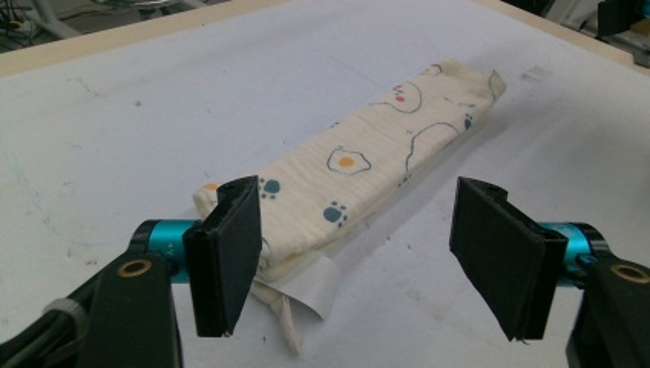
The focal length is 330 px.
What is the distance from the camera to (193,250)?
0.07 meters

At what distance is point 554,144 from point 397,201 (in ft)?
0.60

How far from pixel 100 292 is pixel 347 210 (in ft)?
0.49

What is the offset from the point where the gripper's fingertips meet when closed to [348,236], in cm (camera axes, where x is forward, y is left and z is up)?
(10.3, -0.6, -2.7)

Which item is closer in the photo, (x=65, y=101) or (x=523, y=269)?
(x=523, y=269)

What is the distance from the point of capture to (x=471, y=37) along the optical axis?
1.460ft

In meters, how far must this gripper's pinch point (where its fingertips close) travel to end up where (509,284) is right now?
0.05

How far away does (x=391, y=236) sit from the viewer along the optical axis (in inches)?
8.66

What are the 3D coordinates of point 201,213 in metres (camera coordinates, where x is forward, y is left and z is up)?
(0.193, 0.072, -0.017)

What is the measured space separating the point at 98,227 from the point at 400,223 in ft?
0.63

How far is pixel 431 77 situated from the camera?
32.3cm

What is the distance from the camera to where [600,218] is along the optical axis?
255mm

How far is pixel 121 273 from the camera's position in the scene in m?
0.06

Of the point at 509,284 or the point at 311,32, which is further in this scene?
the point at 311,32

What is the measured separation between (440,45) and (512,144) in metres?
0.18

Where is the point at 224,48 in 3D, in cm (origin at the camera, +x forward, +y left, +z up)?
(34.9, 10.6, 14.3)

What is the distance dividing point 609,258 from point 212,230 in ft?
0.27

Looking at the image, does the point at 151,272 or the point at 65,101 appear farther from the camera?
the point at 65,101

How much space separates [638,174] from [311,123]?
29.5 centimetres

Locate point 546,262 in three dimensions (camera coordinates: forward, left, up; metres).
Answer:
(0.068, -0.046, -0.016)

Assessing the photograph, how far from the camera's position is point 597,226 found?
0.818 ft

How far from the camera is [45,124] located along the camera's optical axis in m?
0.25

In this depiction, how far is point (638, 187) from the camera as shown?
28.4cm

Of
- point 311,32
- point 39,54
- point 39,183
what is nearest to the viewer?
point 39,183

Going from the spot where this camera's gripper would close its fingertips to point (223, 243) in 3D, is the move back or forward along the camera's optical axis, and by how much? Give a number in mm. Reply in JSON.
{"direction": "back", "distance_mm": 40}

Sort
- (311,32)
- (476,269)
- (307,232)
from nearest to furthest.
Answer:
(476,269) → (307,232) → (311,32)

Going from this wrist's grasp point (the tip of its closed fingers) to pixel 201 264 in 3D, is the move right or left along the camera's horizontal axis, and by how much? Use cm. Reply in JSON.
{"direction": "left", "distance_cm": 3.6}
